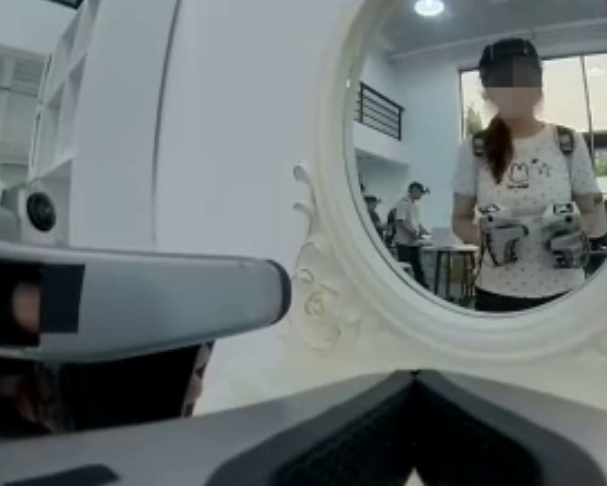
Input: I need the depth offset of the surface at x=231, y=86 relative to the surface at x=473, y=249, please. Answer in meters. Leave out the unit.
Output: 0.337
Input: In terms of depth, which comes first from the camera: the surface at x=402, y=187 or the surface at x=240, y=298?
Output: surface at x=240, y=298
Input: depth check: the surface at x=458, y=390 vs the surface at x=413, y=34, which is farther
Output: surface at x=413, y=34
Input: Camera distance of the surface at x=321, y=211 in meters? Leave out the unit.
Output: 0.528
Input: If you measured straight from the surface at x=402, y=187 to the surface at x=458, y=390 with a ruler, what would you get in meters? Leave out the unit.
Output: 0.427
